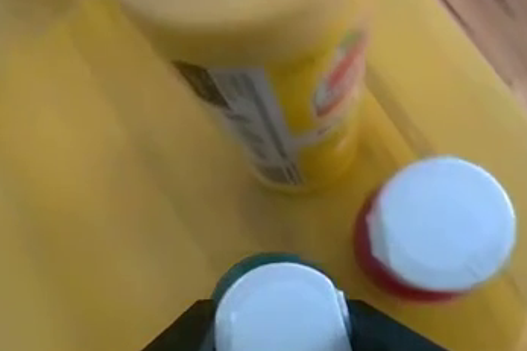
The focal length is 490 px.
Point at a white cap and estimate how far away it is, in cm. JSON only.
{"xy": [442, 215], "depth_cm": 9.9}
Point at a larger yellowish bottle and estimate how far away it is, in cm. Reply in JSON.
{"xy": [252, 22], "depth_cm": 7.6}
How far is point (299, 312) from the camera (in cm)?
9.5
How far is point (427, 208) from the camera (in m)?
0.100
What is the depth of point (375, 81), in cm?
20.7
